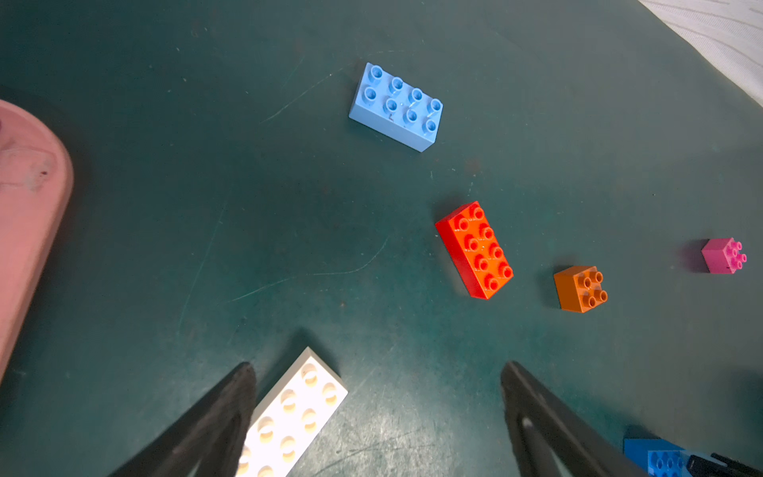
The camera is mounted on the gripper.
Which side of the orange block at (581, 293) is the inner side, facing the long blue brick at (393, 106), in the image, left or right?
Left.
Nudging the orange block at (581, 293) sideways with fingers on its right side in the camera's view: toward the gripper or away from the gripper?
Toward the gripper.
